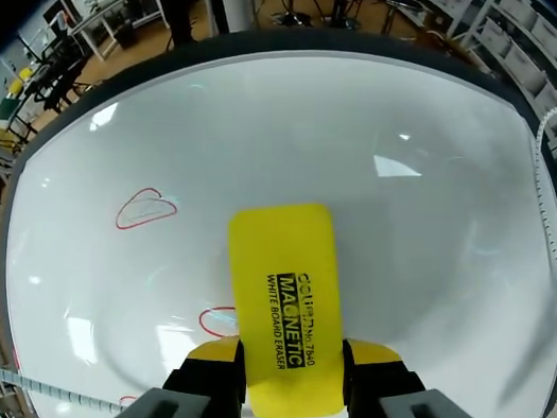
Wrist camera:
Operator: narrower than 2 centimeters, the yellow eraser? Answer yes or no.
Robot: no
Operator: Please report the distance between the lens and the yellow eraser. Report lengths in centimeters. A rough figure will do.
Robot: 10
